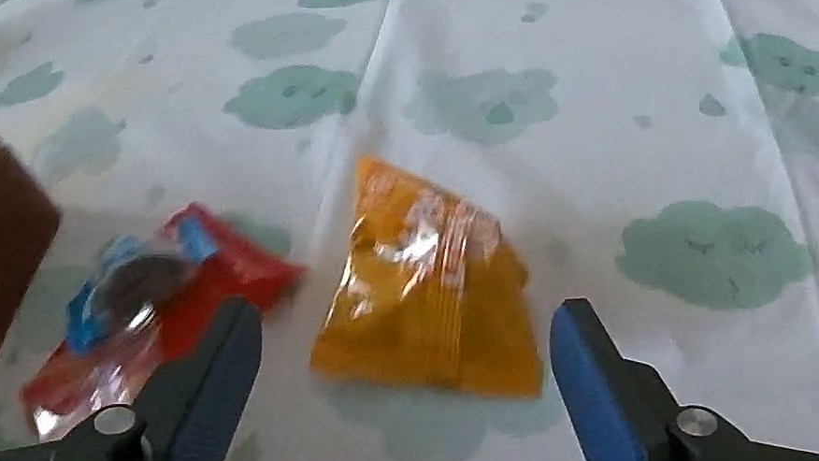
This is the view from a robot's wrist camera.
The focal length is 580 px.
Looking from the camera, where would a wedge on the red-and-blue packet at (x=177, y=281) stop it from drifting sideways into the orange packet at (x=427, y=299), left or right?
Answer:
right
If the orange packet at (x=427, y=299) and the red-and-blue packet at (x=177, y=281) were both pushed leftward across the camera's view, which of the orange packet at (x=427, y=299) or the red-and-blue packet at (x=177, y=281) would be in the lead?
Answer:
the red-and-blue packet
